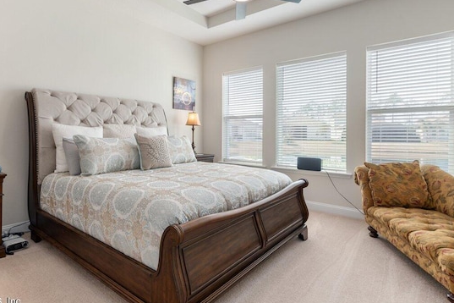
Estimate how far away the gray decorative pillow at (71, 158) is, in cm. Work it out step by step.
Edges: (68, 138), (76, 175)
Real size ≈ 38.4 cm
Apparent size = √((76 - 68)² + (175 - 138)²) = 38 px
Focal length ≈ 260 px
Depth = focal length × real size / apparent size = 260 × 38.4 / 38 = 262.7 cm
